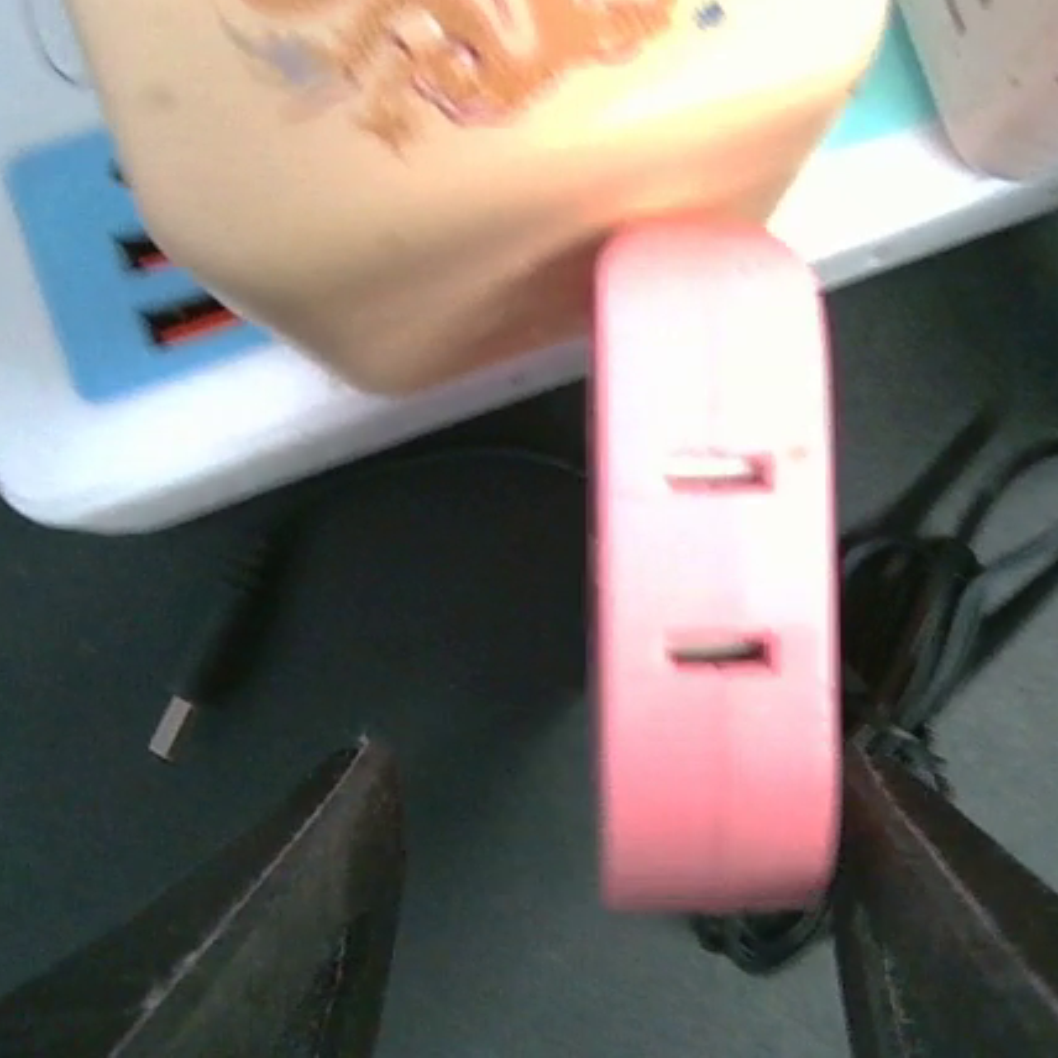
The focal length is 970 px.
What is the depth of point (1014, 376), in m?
0.15
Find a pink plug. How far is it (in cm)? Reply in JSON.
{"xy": [713, 589], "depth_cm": 7.2}
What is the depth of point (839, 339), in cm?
15.5
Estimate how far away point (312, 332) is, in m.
0.08
